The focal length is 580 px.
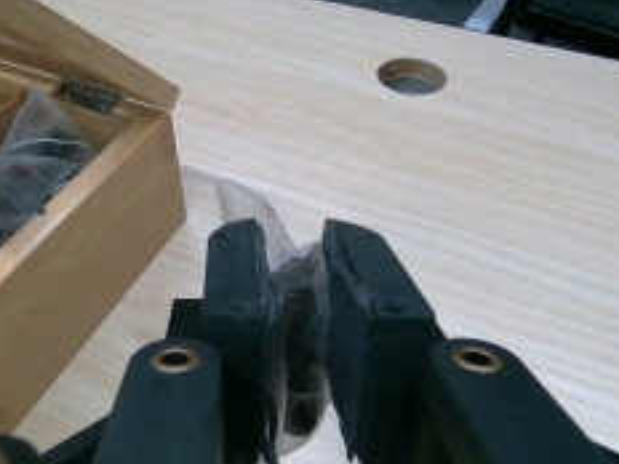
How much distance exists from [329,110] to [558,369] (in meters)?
0.219

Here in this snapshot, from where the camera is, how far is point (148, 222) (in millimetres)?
289

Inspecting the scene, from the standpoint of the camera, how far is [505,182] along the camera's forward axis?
1.194 ft

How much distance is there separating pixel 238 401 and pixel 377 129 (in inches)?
13.20

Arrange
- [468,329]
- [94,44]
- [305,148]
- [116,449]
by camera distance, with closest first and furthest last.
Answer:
[116,449] → [94,44] → [468,329] → [305,148]

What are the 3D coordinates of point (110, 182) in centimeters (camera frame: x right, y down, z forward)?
(-8.7, -2.2, 24.5)

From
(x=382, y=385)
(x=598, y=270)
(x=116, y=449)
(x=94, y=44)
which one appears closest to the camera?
(x=116, y=449)

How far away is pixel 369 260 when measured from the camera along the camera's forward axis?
0.090 m

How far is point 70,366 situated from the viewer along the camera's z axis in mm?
260

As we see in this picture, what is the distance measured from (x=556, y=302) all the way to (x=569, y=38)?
843mm

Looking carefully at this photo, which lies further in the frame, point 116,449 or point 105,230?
point 105,230

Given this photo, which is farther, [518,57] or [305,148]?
[518,57]

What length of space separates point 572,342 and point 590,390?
0.081ft

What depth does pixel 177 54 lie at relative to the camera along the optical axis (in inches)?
17.69

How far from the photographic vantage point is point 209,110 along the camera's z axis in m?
0.402

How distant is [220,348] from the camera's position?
7.5 cm

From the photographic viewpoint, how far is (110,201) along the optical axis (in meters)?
0.250

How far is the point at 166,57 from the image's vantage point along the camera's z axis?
0.447 m

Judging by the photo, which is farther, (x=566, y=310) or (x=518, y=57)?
(x=518, y=57)

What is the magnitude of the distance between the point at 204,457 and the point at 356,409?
3.2 cm

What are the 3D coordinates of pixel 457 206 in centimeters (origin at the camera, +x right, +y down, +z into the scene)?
(8.4, -1.5, 34.7)

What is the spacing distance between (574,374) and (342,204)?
145 mm

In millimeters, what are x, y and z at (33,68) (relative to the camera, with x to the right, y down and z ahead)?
(-145, -86, 288)
